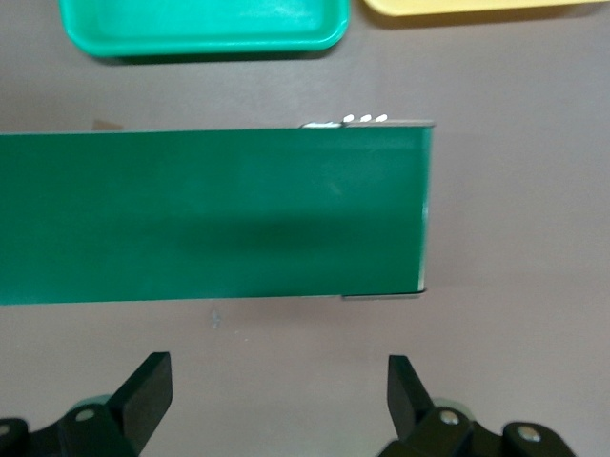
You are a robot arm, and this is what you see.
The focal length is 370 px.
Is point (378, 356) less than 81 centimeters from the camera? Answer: yes
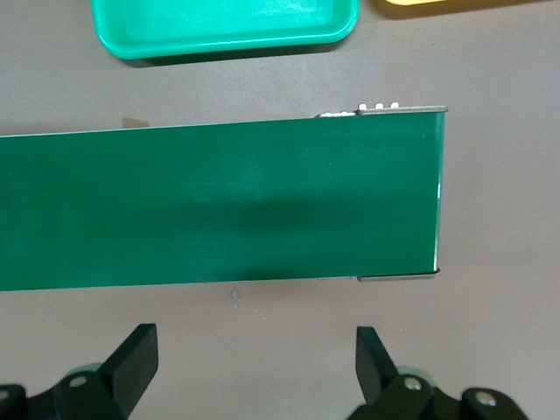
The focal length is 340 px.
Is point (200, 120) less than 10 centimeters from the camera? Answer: no
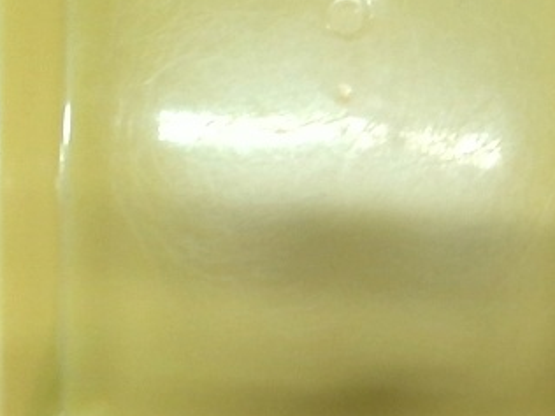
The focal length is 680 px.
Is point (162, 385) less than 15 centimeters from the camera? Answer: no
